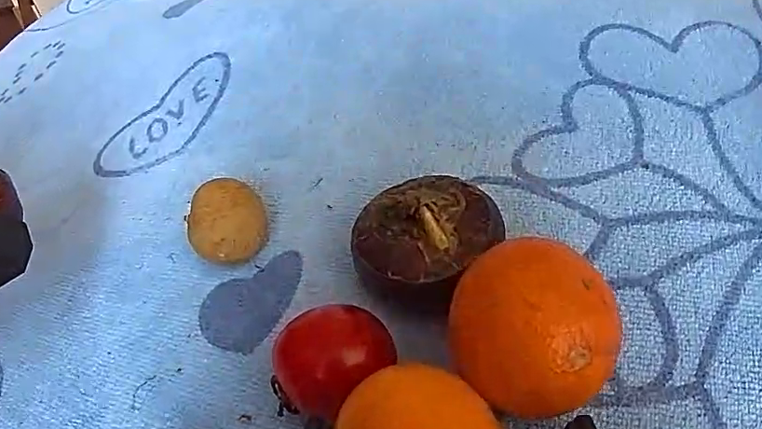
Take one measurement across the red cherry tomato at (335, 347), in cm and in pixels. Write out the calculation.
Physical size ≈ 2.9 cm
Edge pixels: (282, 395), (373, 314)
Size in pixels = √((373 − 282)² + (395 − 314)²) = 122 px
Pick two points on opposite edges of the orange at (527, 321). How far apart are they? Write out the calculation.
Physical size ≈ 3.7 cm
Edge pixels: (471, 265), (597, 391)
Size in pixels = √((597 − 471)² + (391 − 265)²) = 178 px
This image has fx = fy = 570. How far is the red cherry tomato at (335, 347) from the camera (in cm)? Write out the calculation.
Distance = focal length × physical size / size in pixels = 570 × 2.9 / 122 = 13.5 cm
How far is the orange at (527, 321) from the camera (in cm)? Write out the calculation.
Distance = focal length × physical size / size in pixels = 570 × 3.7 / 178 = 11.8 cm
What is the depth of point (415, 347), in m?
0.148
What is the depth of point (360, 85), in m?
0.220
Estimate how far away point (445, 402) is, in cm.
10.6
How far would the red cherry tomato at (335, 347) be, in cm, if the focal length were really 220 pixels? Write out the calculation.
Distance = focal length × physical size / size in pixels = 220 × 2.9 / 122 = 5.2 cm
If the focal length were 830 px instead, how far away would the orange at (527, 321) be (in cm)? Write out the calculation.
Distance = focal length × physical size / size in pixels = 830 × 3.7 / 178 = 17.3 cm
